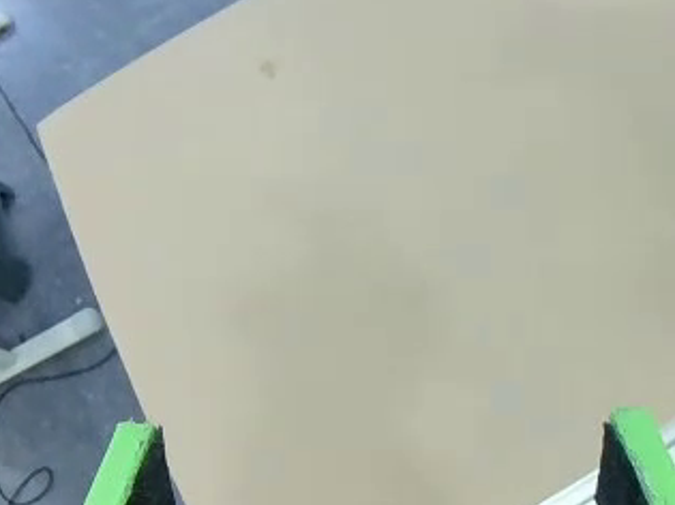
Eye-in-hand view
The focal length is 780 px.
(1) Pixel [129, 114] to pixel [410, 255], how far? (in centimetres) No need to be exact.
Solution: 34 centimetres
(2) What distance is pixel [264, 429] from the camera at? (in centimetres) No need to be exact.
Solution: 67 centimetres
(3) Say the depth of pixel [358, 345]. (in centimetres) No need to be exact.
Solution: 68 centimetres
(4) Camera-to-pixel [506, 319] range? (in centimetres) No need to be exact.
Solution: 66 centimetres
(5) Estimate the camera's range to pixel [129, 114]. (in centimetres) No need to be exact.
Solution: 81 centimetres
